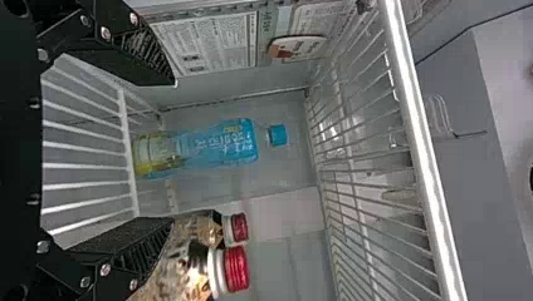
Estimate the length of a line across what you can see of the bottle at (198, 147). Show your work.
True size ~ 20.0 cm
Opposite edges: (133, 159), (286, 133)
Size in pixels = sqrt((286 - 133)**2 + (159 - 133)**2) = 155 px
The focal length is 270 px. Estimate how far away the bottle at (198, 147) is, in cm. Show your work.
Depth = focal length * true size / size in pixels = 270 * 20.0 / 155 = 34.8 cm
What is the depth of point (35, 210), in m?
0.08
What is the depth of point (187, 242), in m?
0.24
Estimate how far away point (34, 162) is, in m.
0.08
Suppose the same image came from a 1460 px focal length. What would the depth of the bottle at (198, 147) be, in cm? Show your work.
Depth = focal length * true size / size in pixels = 1460 * 20.0 / 155 = 188.4 cm
